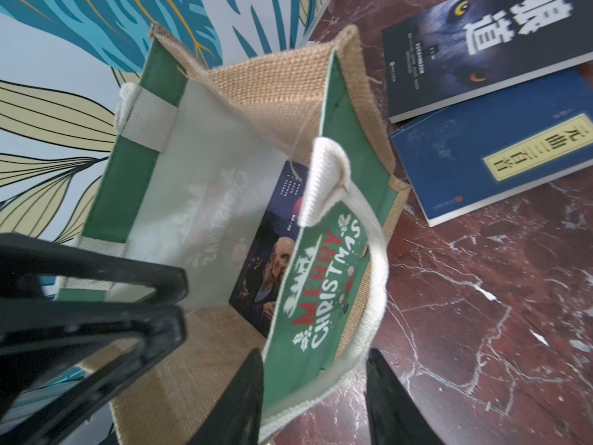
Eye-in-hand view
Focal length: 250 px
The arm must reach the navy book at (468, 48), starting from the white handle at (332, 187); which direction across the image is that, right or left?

right

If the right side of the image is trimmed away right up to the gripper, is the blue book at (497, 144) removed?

yes

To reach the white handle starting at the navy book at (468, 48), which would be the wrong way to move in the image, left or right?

right

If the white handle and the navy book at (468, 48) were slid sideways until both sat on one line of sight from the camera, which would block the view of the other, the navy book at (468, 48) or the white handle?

the white handle

